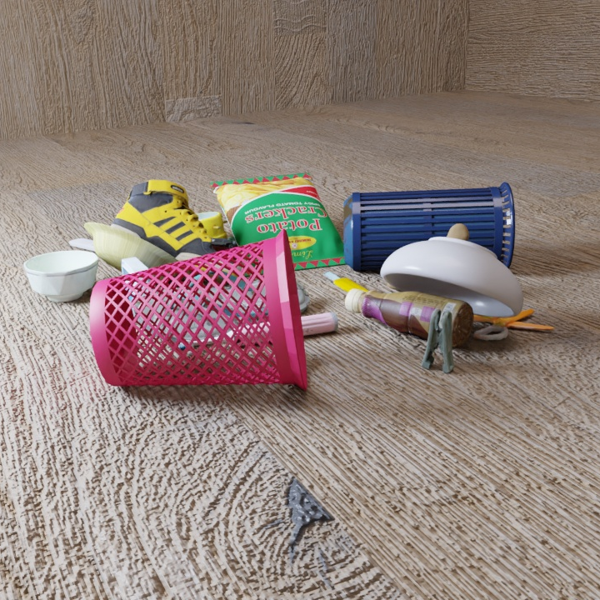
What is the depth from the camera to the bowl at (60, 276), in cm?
121.1
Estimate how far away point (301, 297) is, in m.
1.020
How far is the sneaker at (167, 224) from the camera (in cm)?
123.1
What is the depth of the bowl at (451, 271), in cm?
97.3
